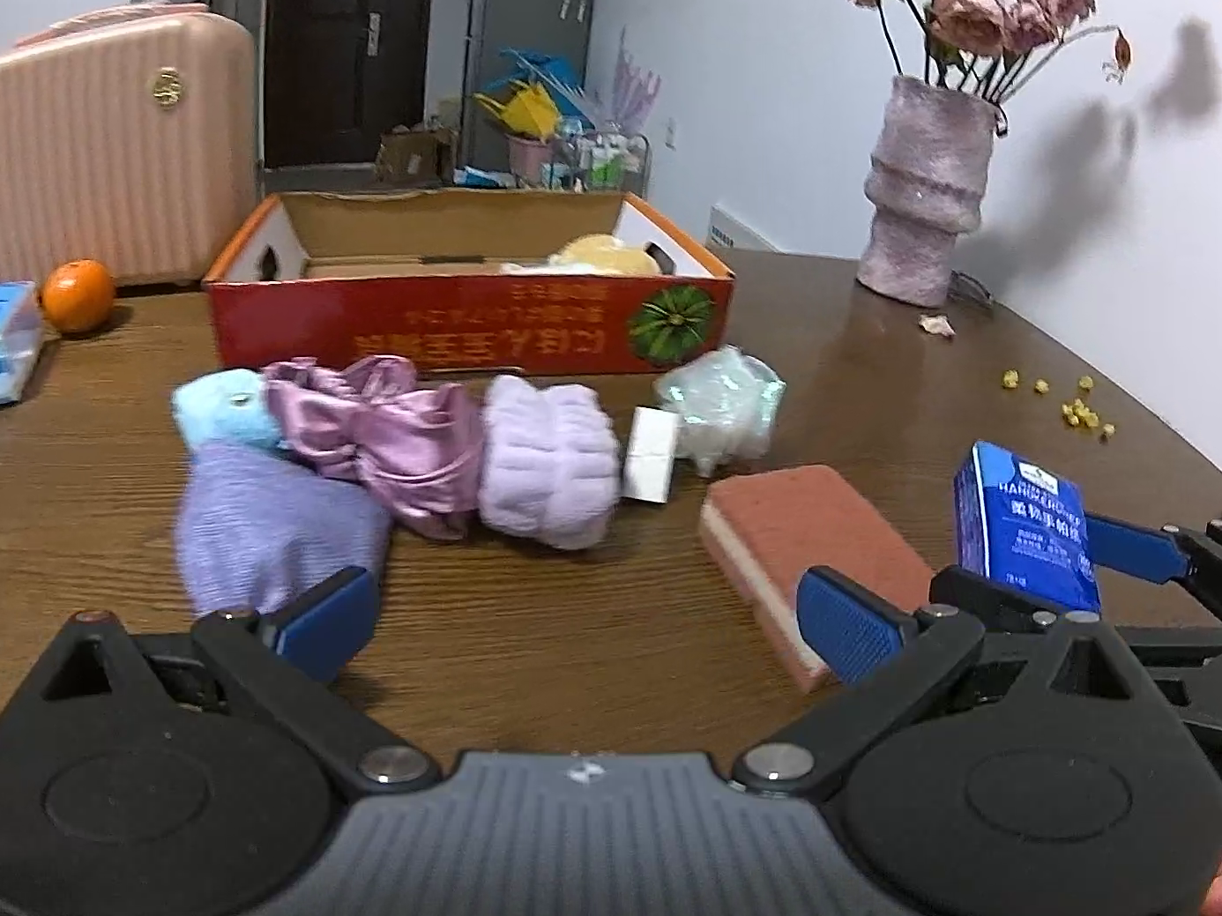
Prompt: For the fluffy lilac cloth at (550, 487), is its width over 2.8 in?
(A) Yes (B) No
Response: B

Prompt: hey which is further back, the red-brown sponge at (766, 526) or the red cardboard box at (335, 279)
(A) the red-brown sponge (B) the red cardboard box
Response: B

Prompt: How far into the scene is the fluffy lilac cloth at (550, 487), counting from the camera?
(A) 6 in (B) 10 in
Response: B

